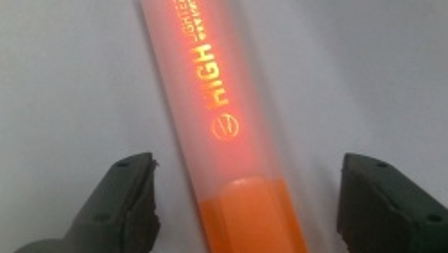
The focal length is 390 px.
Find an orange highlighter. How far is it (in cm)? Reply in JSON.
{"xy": [257, 244], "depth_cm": 9.7}
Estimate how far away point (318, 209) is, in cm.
11.3
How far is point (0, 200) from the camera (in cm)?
11.7
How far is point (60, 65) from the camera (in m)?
0.127
